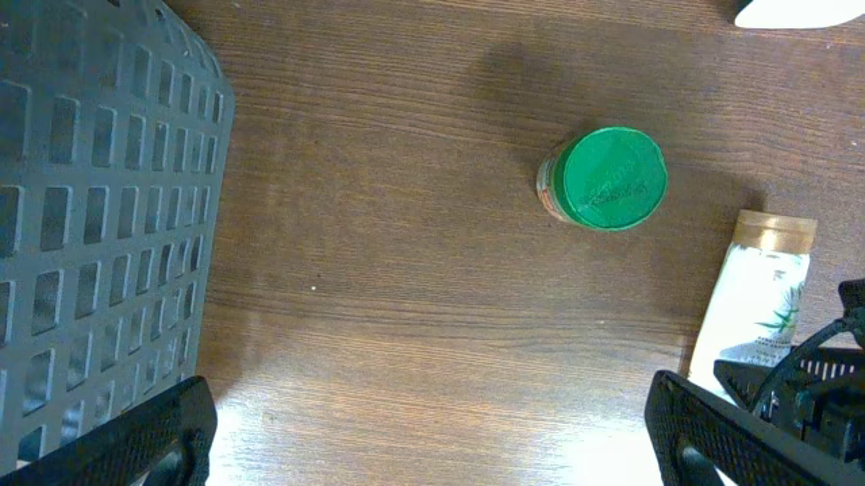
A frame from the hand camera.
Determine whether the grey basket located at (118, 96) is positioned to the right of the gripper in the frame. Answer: nope
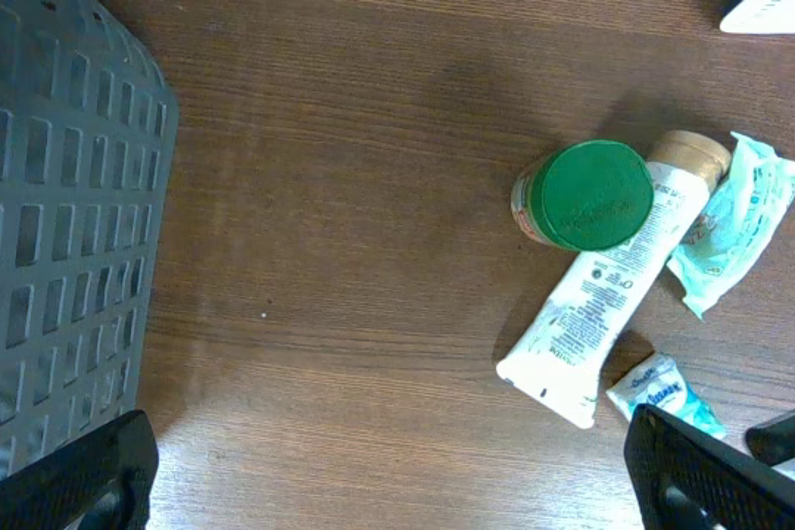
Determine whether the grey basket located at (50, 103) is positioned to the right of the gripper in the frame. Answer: nope
